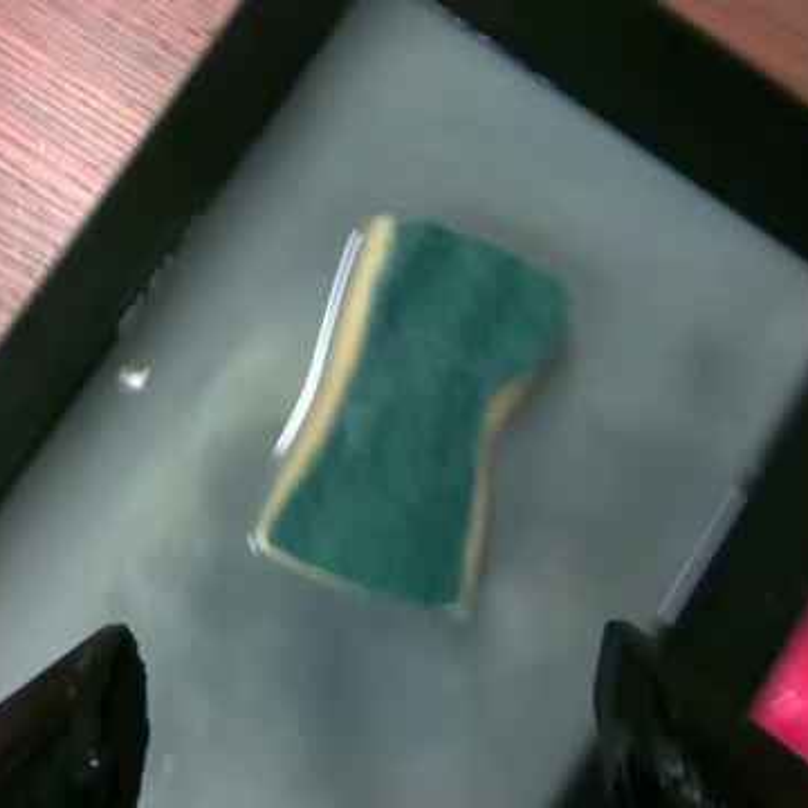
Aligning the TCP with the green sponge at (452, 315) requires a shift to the right.
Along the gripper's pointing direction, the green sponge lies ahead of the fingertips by four inches.
